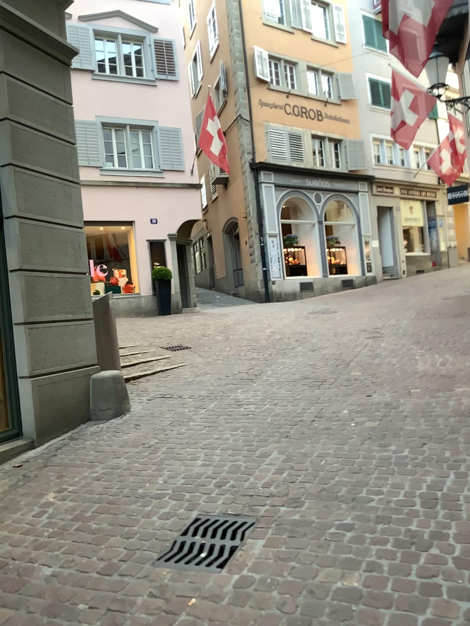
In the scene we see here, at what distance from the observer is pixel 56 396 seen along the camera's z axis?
491 cm

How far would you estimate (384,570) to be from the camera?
2160 millimetres

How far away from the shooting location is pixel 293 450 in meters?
3.72

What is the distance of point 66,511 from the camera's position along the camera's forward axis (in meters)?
3.16

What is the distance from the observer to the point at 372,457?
3371 millimetres

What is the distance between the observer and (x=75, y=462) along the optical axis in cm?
402

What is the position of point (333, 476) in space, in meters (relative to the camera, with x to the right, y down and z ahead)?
(0.61, 1.04, 3.17)

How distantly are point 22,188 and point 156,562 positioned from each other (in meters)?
3.56

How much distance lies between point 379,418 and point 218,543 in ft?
6.67

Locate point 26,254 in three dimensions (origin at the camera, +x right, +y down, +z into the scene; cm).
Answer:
(-187, -47, 467)

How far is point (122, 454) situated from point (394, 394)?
2.51 meters

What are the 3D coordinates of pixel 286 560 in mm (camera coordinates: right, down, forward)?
(237, 1147, 2338)

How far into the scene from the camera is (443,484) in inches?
112

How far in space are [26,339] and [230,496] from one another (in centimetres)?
249

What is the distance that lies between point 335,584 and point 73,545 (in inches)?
55.4

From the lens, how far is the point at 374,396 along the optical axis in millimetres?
4832

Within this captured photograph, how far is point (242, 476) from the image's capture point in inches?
133
